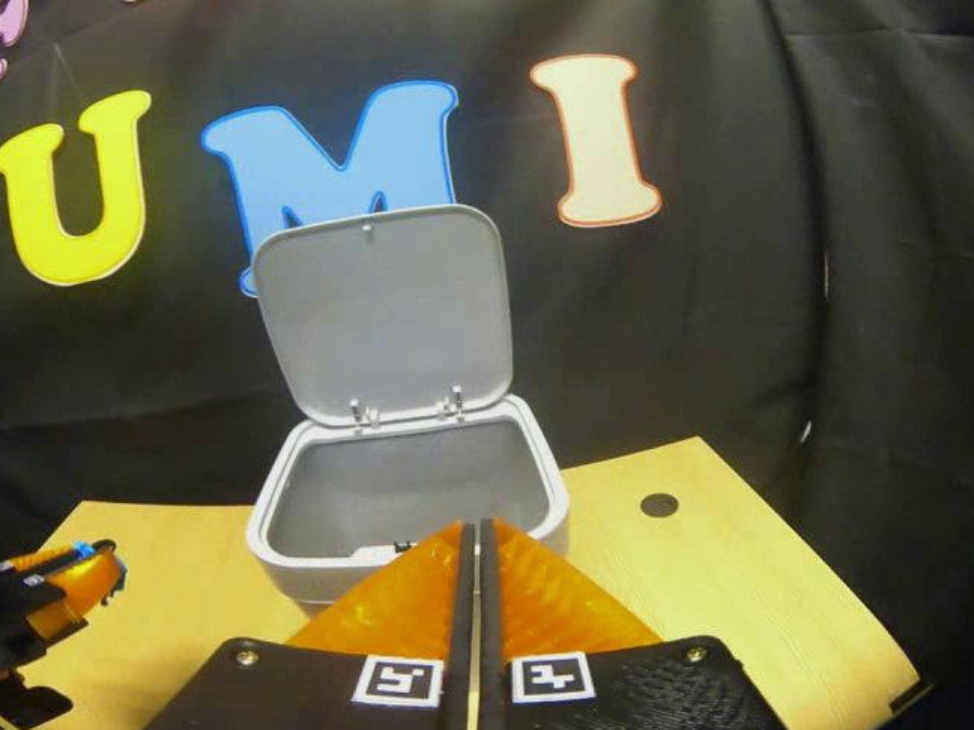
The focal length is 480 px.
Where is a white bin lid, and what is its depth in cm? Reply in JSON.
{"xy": [379, 284], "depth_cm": 36.3}
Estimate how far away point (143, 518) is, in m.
0.60
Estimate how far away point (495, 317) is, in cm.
39.0
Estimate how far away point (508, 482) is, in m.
0.45
